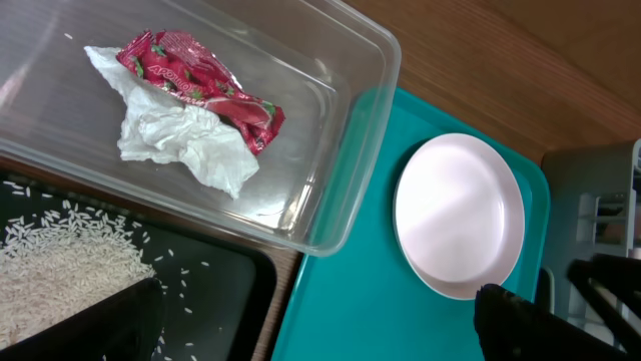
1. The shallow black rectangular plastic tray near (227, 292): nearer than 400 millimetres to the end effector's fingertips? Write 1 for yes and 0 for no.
1
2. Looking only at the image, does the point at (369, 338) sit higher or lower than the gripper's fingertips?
lower
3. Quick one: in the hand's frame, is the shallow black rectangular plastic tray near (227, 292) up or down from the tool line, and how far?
down: 145 millimetres
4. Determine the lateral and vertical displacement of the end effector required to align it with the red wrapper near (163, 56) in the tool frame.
left: 122 millimetres, then up: 49 millimetres
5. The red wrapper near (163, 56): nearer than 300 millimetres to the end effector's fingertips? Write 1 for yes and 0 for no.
1
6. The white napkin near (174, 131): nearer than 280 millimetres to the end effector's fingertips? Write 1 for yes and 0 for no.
1
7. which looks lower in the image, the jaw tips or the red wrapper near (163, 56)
the jaw tips
